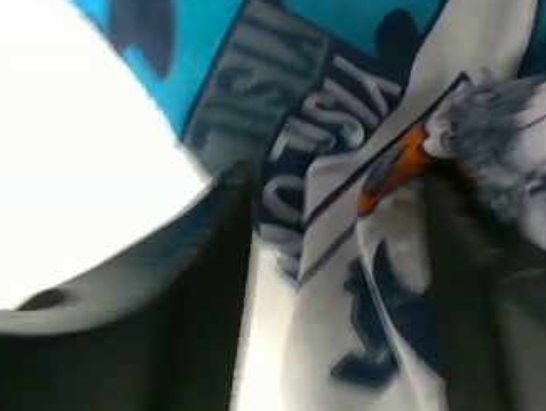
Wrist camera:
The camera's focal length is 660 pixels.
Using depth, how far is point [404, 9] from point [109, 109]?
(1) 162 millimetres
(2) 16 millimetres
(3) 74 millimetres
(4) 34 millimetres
(3) 74 millimetres
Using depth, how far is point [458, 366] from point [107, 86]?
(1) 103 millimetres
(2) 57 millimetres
(1) 103 millimetres
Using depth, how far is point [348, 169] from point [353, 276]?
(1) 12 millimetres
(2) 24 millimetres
(2) 24 millimetres
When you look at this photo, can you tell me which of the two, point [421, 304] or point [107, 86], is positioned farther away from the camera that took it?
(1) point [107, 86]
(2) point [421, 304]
(1) point [107, 86]
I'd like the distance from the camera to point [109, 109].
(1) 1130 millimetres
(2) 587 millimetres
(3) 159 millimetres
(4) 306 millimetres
(3) 159 millimetres
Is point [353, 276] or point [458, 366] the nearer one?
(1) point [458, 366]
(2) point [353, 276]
(1) point [458, 366]
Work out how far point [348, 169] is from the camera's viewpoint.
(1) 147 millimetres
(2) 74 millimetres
(1) 147 millimetres
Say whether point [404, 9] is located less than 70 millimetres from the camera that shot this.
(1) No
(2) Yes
(1) No
